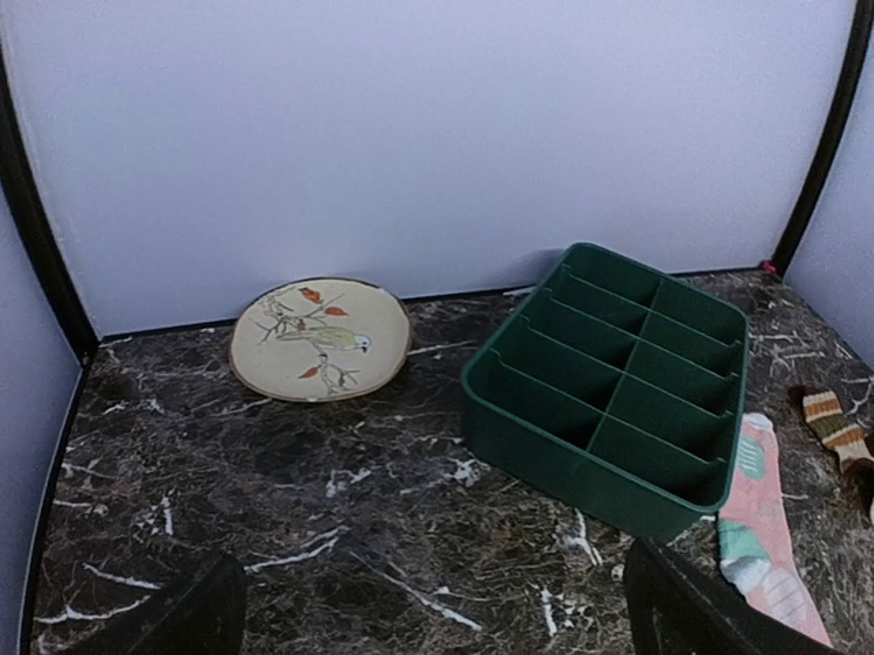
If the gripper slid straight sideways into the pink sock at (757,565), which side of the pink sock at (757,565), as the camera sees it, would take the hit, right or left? left
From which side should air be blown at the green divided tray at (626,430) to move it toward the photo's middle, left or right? right
